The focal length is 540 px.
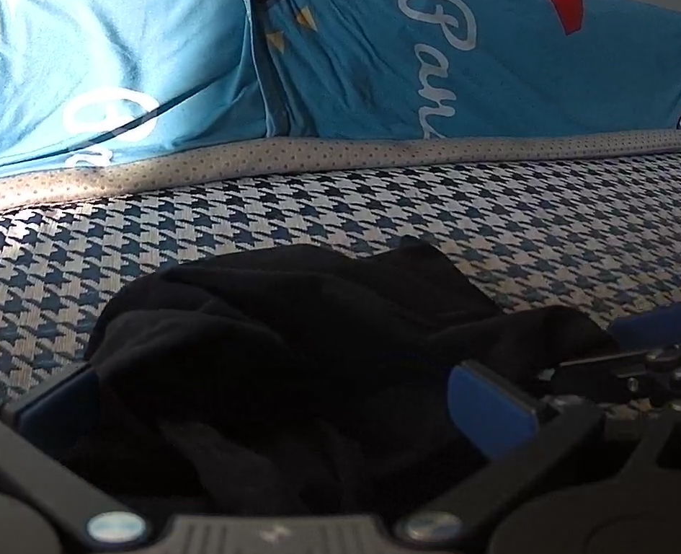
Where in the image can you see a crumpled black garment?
(299,344)

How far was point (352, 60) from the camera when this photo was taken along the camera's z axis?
42.8 centimetres

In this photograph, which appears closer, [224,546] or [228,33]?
[224,546]

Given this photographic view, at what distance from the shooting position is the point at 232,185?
0.40m

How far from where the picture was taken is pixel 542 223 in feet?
1.32

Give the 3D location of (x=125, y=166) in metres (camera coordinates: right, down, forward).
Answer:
(-0.164, -0.084, 0.384)

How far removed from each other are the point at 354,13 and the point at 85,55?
0.22m

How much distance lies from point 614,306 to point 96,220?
1.202 feet

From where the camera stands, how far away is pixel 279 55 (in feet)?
1.32

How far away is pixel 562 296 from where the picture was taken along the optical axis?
0.34m

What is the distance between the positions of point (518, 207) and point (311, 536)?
1.282 ft

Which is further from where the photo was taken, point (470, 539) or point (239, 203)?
point (239, 203)

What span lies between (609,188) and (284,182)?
0.31m

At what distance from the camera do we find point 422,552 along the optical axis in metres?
0.06

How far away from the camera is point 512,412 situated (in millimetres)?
108

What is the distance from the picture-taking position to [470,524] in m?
0.07

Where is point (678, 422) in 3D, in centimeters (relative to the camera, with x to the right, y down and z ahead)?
(6.7, 2.9, 8.7)

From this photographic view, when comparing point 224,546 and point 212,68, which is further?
point 212,68
